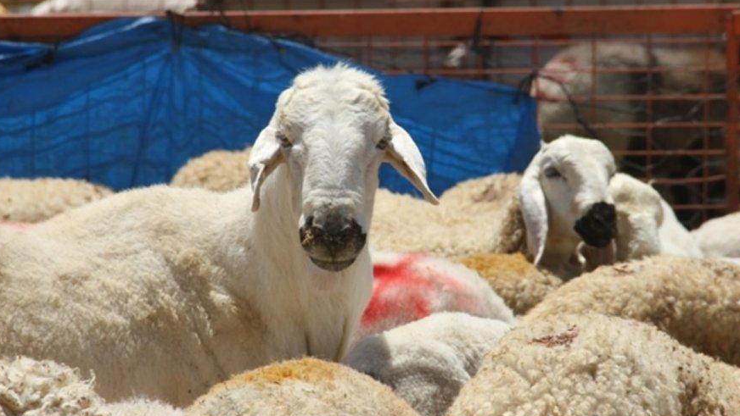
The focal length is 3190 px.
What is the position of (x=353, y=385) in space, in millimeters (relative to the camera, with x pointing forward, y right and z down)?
(8186, -42, 455)

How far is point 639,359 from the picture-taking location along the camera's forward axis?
859 centimetres

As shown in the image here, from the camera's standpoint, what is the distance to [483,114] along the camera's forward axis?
58.0 feet

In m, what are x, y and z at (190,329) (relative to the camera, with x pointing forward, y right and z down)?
(11.17, -0.63, 0.42)

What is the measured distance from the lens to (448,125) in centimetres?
1759

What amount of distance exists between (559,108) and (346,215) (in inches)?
368

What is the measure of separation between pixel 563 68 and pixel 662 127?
2.54 feet

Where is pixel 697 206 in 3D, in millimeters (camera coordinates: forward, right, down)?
(18563, 1908, -10)

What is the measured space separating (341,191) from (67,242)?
1.58 metres

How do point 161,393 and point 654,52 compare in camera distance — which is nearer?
point 161,393

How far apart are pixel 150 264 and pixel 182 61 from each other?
6220 mm

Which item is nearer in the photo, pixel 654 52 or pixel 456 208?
pixel 456 208

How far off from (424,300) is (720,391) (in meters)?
3.41

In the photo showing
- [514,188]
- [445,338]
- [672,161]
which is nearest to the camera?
[445,338]

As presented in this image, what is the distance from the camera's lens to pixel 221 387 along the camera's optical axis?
26.6 ft

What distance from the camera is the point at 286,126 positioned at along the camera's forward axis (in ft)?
35.3

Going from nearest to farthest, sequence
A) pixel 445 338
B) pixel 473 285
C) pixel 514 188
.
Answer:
pixel 445 338 → pixel 473 285 → pixel 514 188

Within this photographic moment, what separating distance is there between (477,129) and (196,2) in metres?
5.41

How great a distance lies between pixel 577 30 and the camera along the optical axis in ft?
58.7

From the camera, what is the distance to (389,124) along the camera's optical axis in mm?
10955

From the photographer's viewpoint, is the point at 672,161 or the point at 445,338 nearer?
the point at 445,338

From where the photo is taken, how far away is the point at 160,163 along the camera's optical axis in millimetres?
17231

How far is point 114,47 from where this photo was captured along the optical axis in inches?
684
